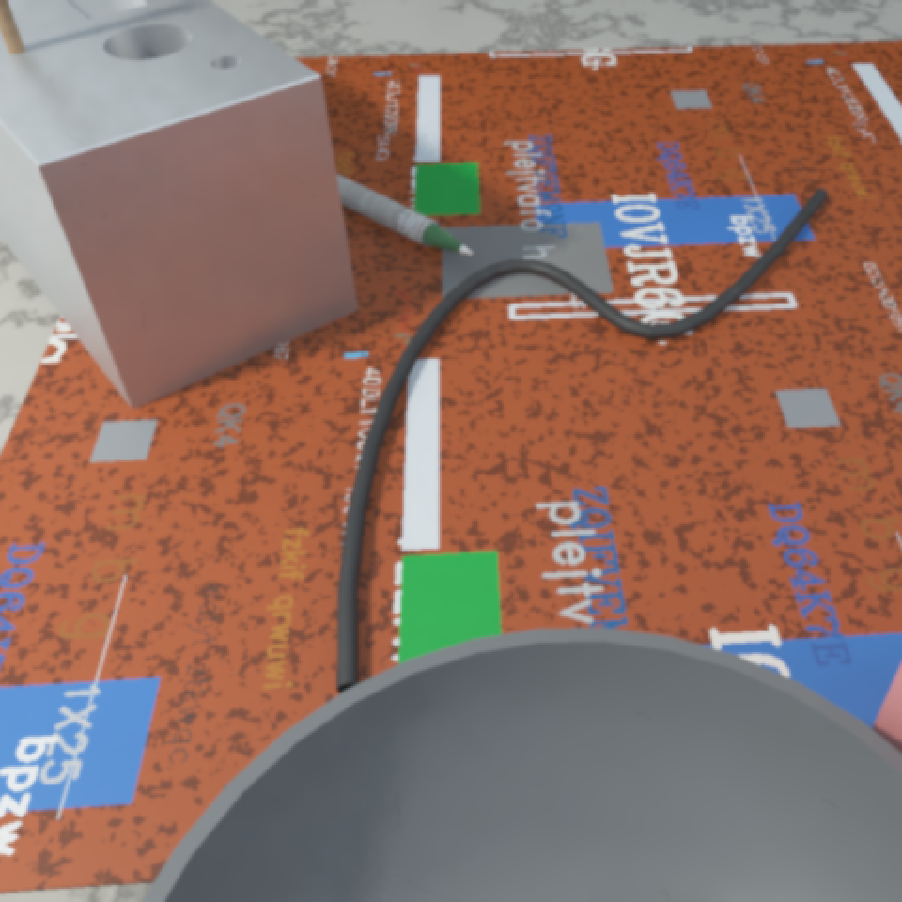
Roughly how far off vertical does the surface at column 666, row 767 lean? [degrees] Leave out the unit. 40
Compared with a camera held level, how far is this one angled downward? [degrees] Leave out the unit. 45
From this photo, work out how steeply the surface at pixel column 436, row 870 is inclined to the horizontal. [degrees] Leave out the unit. 33
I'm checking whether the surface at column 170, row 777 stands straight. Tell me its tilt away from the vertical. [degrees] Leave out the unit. 90
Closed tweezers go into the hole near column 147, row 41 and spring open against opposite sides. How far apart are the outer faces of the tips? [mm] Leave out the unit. 23
